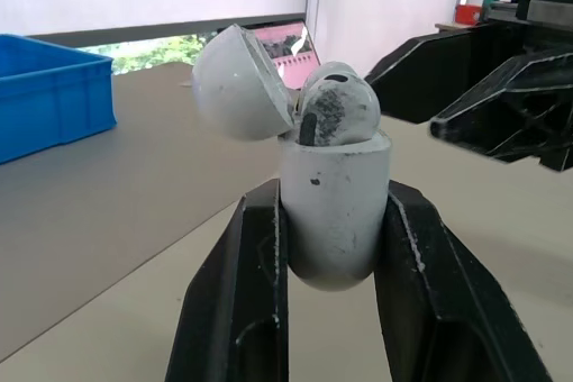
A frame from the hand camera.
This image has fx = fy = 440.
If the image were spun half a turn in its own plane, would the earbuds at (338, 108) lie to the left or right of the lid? left
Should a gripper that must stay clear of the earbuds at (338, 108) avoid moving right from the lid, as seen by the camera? yes
